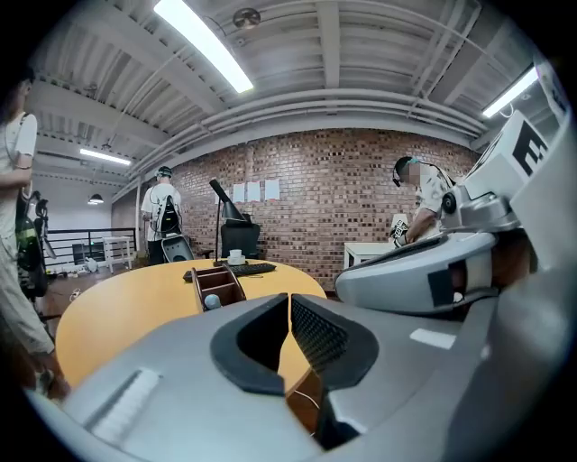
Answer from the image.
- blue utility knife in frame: No
